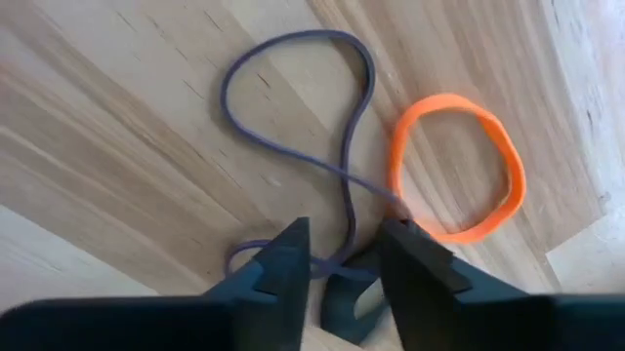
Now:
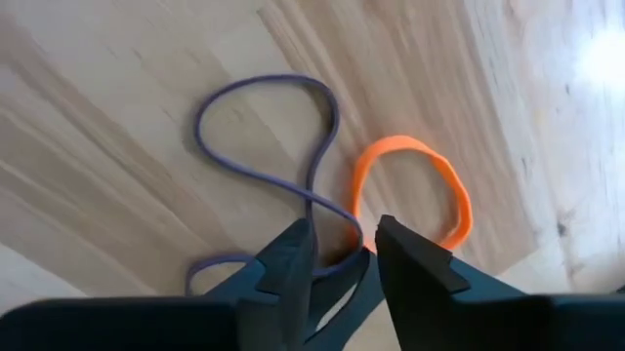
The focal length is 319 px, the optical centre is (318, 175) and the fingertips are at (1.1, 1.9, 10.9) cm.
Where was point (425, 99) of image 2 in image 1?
[471, 49]
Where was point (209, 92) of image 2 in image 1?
[232, 57]
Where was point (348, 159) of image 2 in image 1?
[385, 123]
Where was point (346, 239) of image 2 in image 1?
[385, 218]
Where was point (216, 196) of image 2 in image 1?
[247, 173]
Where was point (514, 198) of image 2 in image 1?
[575, 159]
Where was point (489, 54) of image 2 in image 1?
out of view
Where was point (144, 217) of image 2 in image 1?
[176, 198]
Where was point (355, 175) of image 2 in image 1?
[394, 141]
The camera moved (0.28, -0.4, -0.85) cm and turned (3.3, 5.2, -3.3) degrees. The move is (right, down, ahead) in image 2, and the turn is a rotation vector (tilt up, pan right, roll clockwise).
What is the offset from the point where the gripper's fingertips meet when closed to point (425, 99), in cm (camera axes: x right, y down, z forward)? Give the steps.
Match in image 1: (471, 49)
Lens distortion: small
Without the rotation = (471, 49) rotated by (-3.3, -5.2, 3.3) degrees = (440, 82)
Parallax in y = 82 - 99 = -17 px
Pixels from centre = 82 - 175 = -93 px
Depth = (focal length × move down - pixels from centre × move ahead) / parallax = (319 × (-0.4) - (-93) × (-0.85)) / (-17) = (-127.6 - 79.05) / (-17) = -206.65 / (-17) = 12.2 cm
Right of the camera = (x - centre x) × depth / focal length = (425 - 318) × 12.2 / 319 = 4.1 cm
Down from the camera = (y - centre y) × depth / focal length = (99 - 175) × 12.2 / 319 = -2.9 cm
From the fingertips = (right, down, depth) - fingertips = (4.1, -2.9, 12.2) - (1.1, 1.9, 10.9) = (3.0, -4.8, 1.3) cm
Would the fingertips close on that exact spot? no
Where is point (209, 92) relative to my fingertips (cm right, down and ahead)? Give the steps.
Match in image 1: (232, 57)
Lens distortion: small
Without the rotation = (232, 57) rotated by (-3.3, -5.2, 3.3) degrees = (209, 69)
Parallax in y = 69 - 92 = -23 px
Pixels from centre = 69 - 175 = -106 px
Depth = (focal length × move down - pixels from centre × move ahead) / parallax = (319 × (-0.4) - (-106) × (-0.85)) / (-23) = (-127.6 - 90.1) / (-23) = -217.7 / (-23) = 9.5 cm
Right of the camera = (x - centre x) × depth / focal length = (209 - 318) × 9.5 / 319 = -3.2 cm
Down from the camera = (y - centre y) × depth / focal length = (92 - 175) × 9.5 / 319 = -2.5 cm
From the fingertips = (right, down, depth) - fingertips = (-3.2, -2.5, 9.5) - (1.1, 1.9, 10.9) = (-4.3, -4.4, -1.4) cm
Would the fingertips close on that exact spot? no
